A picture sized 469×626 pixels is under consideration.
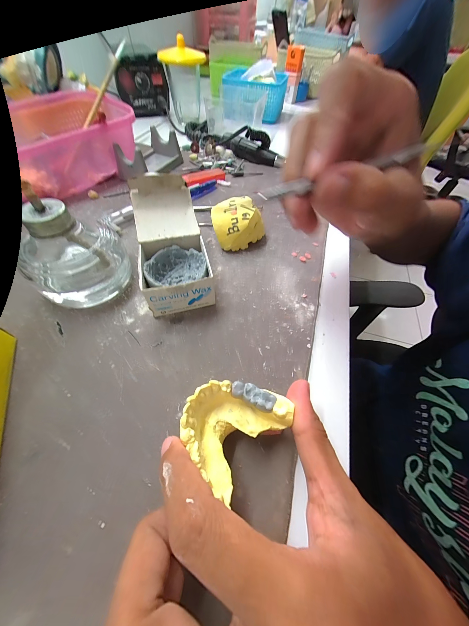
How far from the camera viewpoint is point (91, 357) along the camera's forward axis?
0.157 m

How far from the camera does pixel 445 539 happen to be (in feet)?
0.544

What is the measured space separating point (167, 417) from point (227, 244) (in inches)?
6.51

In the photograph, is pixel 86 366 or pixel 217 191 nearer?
pixel 86 366

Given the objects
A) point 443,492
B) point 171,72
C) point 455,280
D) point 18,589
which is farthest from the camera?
point 171,72

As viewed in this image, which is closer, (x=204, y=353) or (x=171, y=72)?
(x=204, y=353)

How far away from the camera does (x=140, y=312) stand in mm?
182

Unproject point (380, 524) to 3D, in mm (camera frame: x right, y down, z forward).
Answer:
(66, 95, 95)

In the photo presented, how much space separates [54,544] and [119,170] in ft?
1.248

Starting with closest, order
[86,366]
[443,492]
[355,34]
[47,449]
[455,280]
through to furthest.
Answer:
1. [47,449]
2. [86,366]
3. [443,492]
4. [455,280]
5. [355,34]

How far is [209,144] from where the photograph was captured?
0.344 metres

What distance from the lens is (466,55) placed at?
0.881m

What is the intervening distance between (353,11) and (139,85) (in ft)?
1.924

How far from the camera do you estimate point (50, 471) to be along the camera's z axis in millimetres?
119

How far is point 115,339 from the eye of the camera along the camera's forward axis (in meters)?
0.166

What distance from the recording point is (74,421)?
0.436 feet

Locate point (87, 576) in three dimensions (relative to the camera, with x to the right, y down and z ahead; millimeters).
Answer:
(-68, 122, 98)

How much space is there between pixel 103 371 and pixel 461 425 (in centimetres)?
31.3

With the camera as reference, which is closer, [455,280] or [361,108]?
[361,108]

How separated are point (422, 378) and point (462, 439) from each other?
82 millimetres

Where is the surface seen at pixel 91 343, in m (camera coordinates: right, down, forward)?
(-0.110, 0.024, 0.163)

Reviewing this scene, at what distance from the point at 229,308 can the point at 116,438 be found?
0.395 feet

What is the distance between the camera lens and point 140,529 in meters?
0.082
